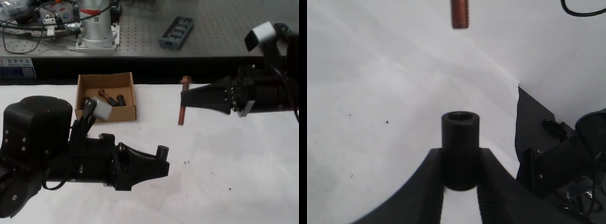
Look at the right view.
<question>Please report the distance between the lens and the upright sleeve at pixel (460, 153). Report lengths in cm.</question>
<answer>About 10.5 cm.</answer>
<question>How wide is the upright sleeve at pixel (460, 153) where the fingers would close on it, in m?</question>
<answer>About 0.018 m.</answer>
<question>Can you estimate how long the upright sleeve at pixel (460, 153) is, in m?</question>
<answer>About 0.038 m.</answer>
